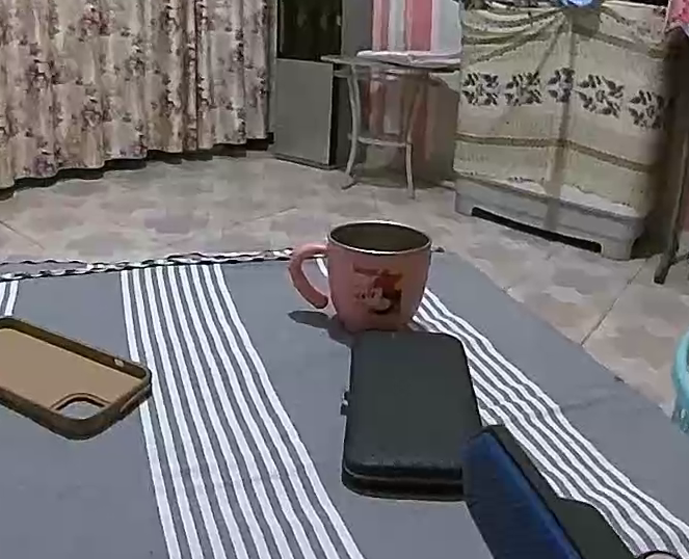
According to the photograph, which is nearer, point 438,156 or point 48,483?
point 48,483

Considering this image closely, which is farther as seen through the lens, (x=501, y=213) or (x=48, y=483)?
(x=501, y=213)

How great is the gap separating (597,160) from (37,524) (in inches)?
83.92

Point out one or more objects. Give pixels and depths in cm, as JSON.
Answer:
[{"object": "black case", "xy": [406, 410], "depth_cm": 37.0}, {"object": "pink mug", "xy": [373, 276], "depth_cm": 45.6}, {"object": "brown phone case", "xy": [43, 375], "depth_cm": 38.2}]

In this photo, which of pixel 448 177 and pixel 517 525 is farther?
pixel 448 177

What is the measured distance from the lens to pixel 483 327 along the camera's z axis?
1.684 ft

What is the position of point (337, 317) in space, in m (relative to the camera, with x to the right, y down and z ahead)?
(-0.005, 0.030, 0.508)

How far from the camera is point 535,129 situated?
216.2cm

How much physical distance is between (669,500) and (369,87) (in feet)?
8.865

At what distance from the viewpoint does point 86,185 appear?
2.498m

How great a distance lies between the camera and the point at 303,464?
340 mm

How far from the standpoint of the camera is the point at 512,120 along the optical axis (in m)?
2.208

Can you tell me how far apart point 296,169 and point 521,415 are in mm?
2621

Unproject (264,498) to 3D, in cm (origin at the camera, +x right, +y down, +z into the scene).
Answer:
(-3.7, 11.1, 31.2)

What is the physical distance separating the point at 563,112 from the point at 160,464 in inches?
81.42

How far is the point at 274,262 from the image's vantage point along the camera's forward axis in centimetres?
60.0

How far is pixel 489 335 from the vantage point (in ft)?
1.648

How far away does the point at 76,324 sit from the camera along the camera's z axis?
17.75 inches
